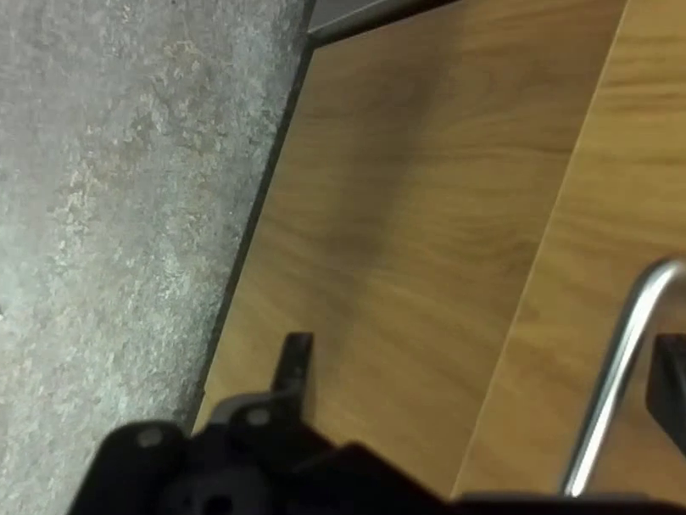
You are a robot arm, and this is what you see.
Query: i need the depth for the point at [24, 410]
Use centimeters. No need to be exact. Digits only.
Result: 85
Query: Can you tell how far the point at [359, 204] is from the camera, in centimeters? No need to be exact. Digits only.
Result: 54
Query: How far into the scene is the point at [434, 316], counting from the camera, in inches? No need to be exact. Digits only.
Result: 16
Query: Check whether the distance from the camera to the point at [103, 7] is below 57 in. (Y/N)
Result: Y
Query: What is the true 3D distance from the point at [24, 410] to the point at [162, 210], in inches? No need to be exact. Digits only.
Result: 13
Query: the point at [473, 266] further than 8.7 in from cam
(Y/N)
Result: Y
